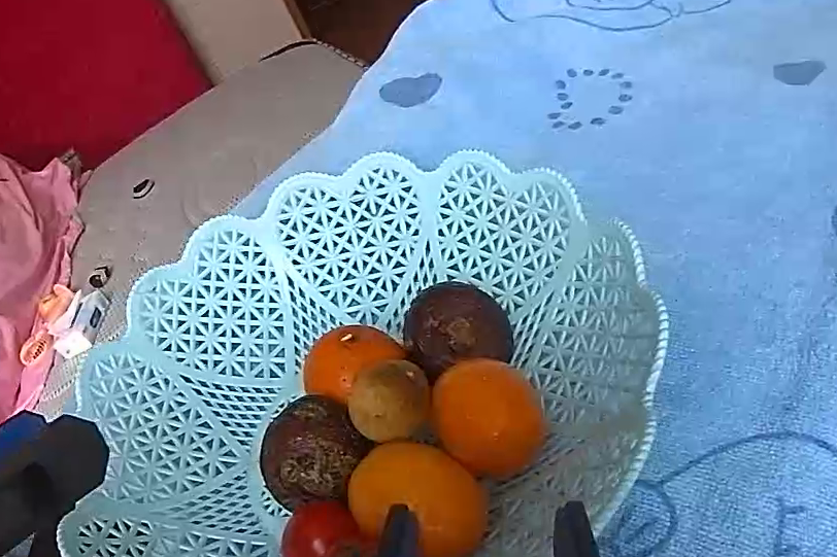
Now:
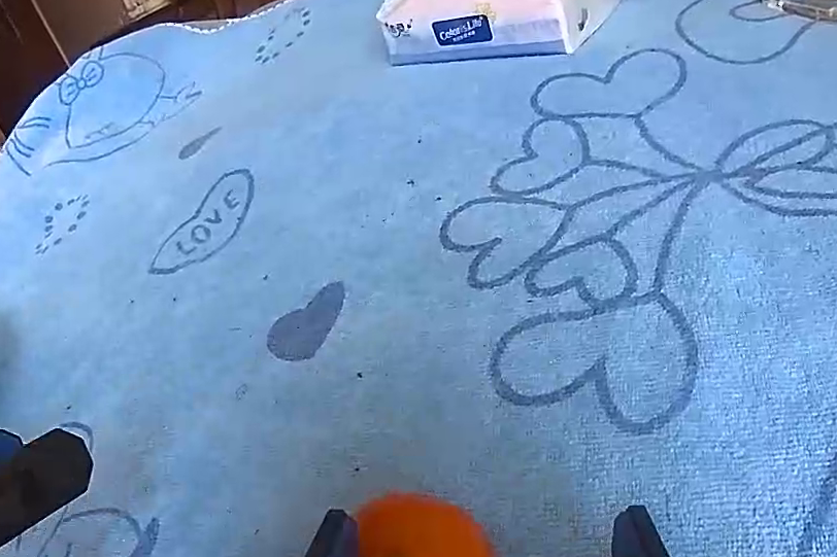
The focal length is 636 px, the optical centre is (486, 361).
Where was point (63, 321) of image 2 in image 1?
[687, 252]
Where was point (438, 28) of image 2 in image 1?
out of view
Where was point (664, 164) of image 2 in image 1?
out of view
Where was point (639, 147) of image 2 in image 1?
out of view
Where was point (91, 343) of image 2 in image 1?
[779, 312]
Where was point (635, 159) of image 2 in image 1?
out of view
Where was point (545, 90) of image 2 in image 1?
out of view
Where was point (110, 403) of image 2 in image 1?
out of view
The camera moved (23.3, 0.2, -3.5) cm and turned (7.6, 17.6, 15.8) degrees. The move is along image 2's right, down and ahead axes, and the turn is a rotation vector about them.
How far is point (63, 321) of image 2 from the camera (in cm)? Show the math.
In image 1: (687, 252)
Lens distortion: too large to triangulate
Depth by eye ≈ 30.3 cm
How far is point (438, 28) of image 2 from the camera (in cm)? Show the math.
In image 1: out of view, so can't triangulate
Depth by eye ≈ 33.0 cm
